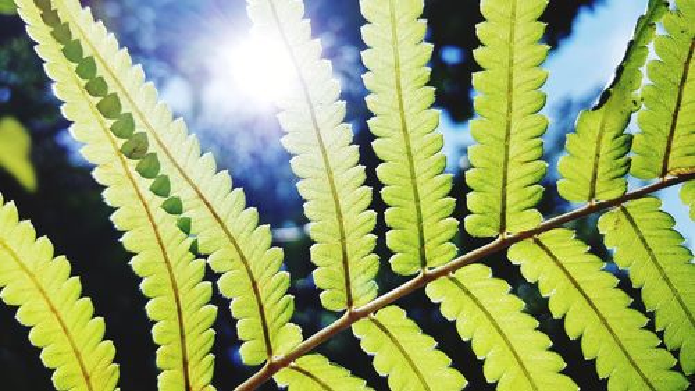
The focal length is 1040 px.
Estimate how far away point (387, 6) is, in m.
0.191
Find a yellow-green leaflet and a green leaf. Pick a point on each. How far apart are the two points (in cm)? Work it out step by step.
Yellow-green leaflet: pixel (499, 330), depth: about 20.9 cm
Green leaf: pixel (597, 312), depth: about 20.7 cm
Difference across the image: about 2.0 cm
Depth difference = 20.9 - 20.7 = 0.2 cm
Distance = sqrt(difference across the image^2 + depth difference^2) = sqrt(2.0^2 + 0.2^2) = 2.0 cm
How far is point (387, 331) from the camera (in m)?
0.208
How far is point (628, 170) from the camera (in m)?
0.205
